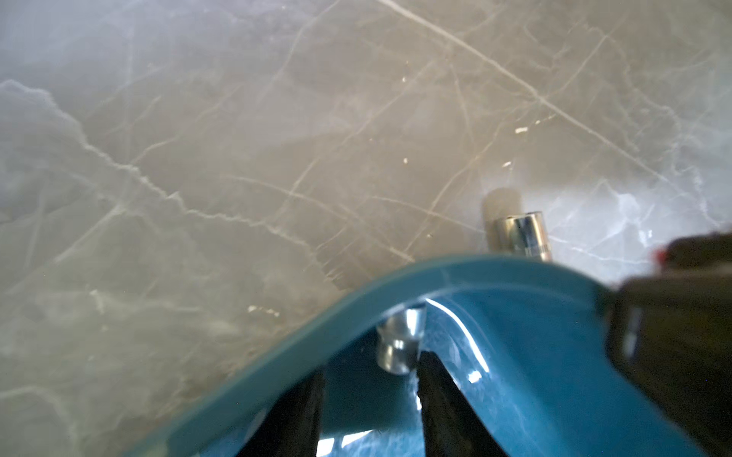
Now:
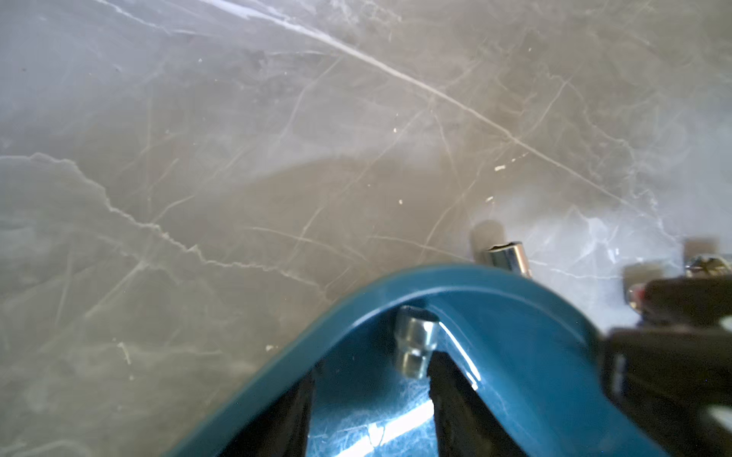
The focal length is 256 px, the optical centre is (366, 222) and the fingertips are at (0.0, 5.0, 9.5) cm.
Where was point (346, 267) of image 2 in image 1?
[340, 229]
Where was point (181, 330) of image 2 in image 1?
[158, 282]
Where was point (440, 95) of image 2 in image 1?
[458, 42]
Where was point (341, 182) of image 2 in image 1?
[339, 135]
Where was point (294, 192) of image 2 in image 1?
[287, 142]
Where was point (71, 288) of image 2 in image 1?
[42, 228]
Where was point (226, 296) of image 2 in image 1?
[208, 249]
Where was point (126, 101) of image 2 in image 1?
[105, 29]
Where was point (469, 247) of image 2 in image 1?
[480, 216]
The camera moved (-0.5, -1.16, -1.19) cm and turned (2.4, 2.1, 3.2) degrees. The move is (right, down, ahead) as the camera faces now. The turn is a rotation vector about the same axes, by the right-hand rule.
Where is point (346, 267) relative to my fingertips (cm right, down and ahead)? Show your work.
In image 1: (340, 229)
Lens distortion: small
With the camera's turn undone = (340, 229) rotated by (-2.4, -2.1, -3.2) degrees = (331, 242)
Disparity in y = 242 - 267 = -25 px
Pixels from centre = 242 - 222 = 20 px
Depth = (focal length * move down - pixels from centre * move ahead) / disparity = (256 * (-1.16) - 20 * (-1.19)) / (-25) = (-296.96 - (-23.8)) / (-25) = -273.16 / (-25) = 10.9 cm
Right of the camera = (x - centre x) * depth / focal length = (346 - 366) * 10.9 / 256 = -0.9 cm
Down from the camera = (y - centre y) * depth / focal length = (267 - 222) * 10.9 / 256 = 1.9 cm
From the fingertips = (right, down, depth) - fingertips = (-0.9, 1.9, 10.9) - (0.0, 5.0, 9.5) = (-0.9, -3.1, 1.4) cm
Between the fingers? no
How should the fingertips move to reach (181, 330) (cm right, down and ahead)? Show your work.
In image 1: (158, 282)
Lens distortion: small
With the camera's turn undone = (158, 282) rotated by (-2.4, -2.1, -3.2) degrees = (143, 308)
Disparity in x = 143 - 181 = -38 px
Pixels from centre = 143 - 366 = -223 px
Depth = (focal length * move right - pixels from centre * move ahead) / disparity = (256 * (-0.5) - (-223) * (-1.19)) / (-38) = (-128 - 265.37) / (-38) = -393.37 / (-38) = 10.4 cm
Right of the camera ≈ -7.6 cm
Down from the camera ≈ 4.1 cm
From the fingertips = (right, down, depth) - fingertips = (-7.6, 4.1, 10.4) - (0.0, 5.0, 9.5) = (-7.6, -0.9, 0.9) cm
Between the fingers? no
